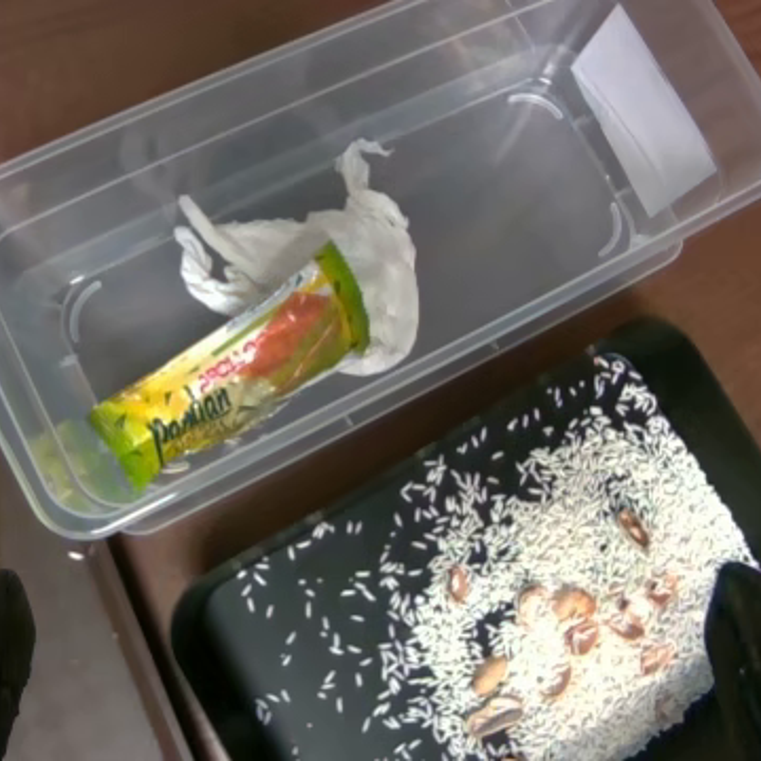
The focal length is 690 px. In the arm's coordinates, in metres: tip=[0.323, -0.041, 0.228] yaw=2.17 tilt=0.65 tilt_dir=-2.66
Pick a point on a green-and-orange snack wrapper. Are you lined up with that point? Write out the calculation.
Green-and-orange snack wrapper: pixel (227, 381)
Spot straight below the gripper: (310, 557)
Error right in the image ~ -0.040 m
Error up in the image ~ 0.077 m
Image right, in the arm's axes = (cos(yaw), sin(yaw)) = (cos(2.17), sin(2.17)) = (-0.564, 0.826)
Image up, in the arm's axes = (-sin(yaw), cos(yaw)) = (-0.826, -0.564)
Move = error right * image right + error up * image up = -0.040 * (-0.564, 0.826) + 0.077 * (-0.826, -0.564) = (-0.041, -0.076) m
New position = tip + move = (0.323, -0.041) + (-0.041, -0.076) = (0.282, -0.117) m
Distance to move = sqrt((-0.041)**2 + (-0.076)**2) = 0.086 m
Lined up (within 0.02 m)? 0.086 >= 0.02, so no
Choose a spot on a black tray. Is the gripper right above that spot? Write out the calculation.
Black tray: pixel (218, 645)
Spot straight below the gripper: (310, 557)
Error right in the image ~ -0.041 m
Error up in the image ~ -0.041 m
Image right, in the arm's axes = (cos(yaw), sin(yaw)) = (cos(2.17), sin(2.17)) = (-0.564, 0.826)
Image up, in the arm's axes = (-sin(yaw), cos(yaw)) = (-0.826, -0.564)
Move = error right * image right + error up * image up = -0.041 * (-0.564, 0.826) + (-0.041) * (-0.826, -0.564) = (0.057, -0.011) m
New position = tip + move = (0.323, -0.041) + (0.057, -0.011) = (0.380, -0.052) m
Distance to move = sqrt(0.057**2 + (-0.011)**2) = 0.058 m
Lined up (within 0.02 m)? 0.058 >= 0.02, so no
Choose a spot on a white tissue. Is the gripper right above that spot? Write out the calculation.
White tissue: pixel (265, 246)
Spot straight below the gripper: (310, 557)
Error right in the image ~ -0.025 m
Error up in the image ~ 0.141 m
Image right, in the arm's axes = (cos(yaw), sin(yaw)) = (cos(2.17), sin(2.17)) = (-0.564, 0.826)
Image up, in the arm's axes = (-sin(yaw), cos(yaw)) = (-0.826, -0.564)
Move = error right * image right + error up * image up = -0.025 * (-0.564, 0.826) + 0.141 * (-0.826, -0.564) = (-0.102, -0.100) m
New position = tip + move = (0.323, -0.041) + (-0.102, -0.100) = (0.221, -0.141) m
Distance to move = sqrt((-0.102)**2 + (-0.100)**2) = 0.143 m
Lined up (within 0.02 m)? 0.143 >= 0.02, so no
